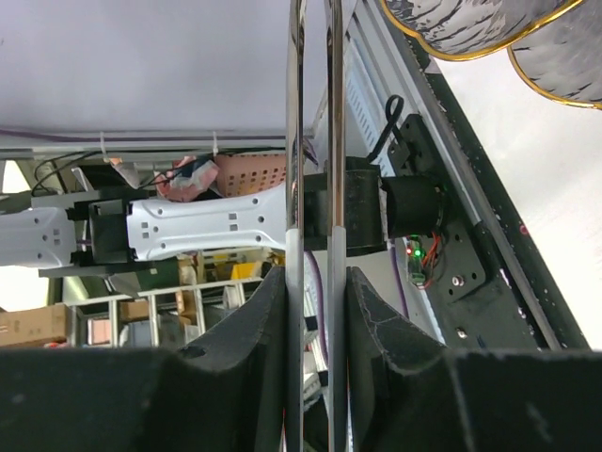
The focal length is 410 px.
In the comparison between the spot at pixel column 462, row 226 and the spot at pixel column 173, row 120, the closer to the camera is the spot at pixel column 462, row 226.
Ranking the spot at pixel column 105, row 80 and the spot at pixel column 581, row 96 by depth, the farther comes out as the spot at pixel column 105, row 80.
In this photo, of the spot at pixel column 158, row 298 and the spot at pixel column 240, row 430, the more distant one is the spot at pixel column 158, row 298.
As far as I can tell, the spot at pixel column 59, row 402 is 3.3cm from the camera.
The straight-line distance between the spot at pixel column 59, row 402 and the spot at pixel column 173, row 120 is 68.6cm.
